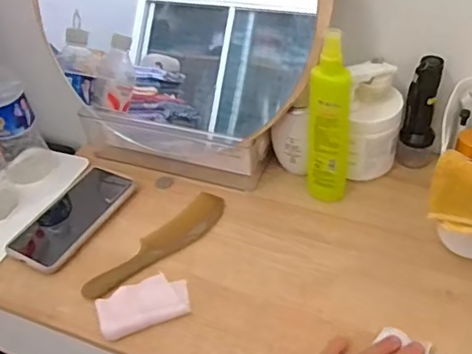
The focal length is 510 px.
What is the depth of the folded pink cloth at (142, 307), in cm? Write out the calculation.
Edges: (98, 321), (187, 288)
Physical size across the line of sight ≈ 10.1 cm
Size in pixels = √((187 − 98)² + (321 − 288)²) = 95 px
Distance from the camera = focal length × physical size ÷ size in pixels = 510 × 10.1 ÷ 95 = 54.2 cm
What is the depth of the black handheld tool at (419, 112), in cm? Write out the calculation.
Edges: (429, 55), (412, 168)
Physical size across the line of sight ≈ 13.9 cm
Size in pixels = √((429 − 412)² + (168 − 55)²) = 114 px
Distance from the camera = focal length × physical size ÷ size in pixels = 510 × 13.9 ÷ 114 = 62.2 cm
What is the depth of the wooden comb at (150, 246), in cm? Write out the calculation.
Edges: (91, 301), (222, 199)
Physical size across the line of sight ≈ 19.7 cm
Size in pixels = √((222 − 91)² + (301 − 199)²) = 166 px
Distance from the camera = focal length × physical size ÷ size in pixels = 510 × 19.7 ÷ 166 = 60.5 cm
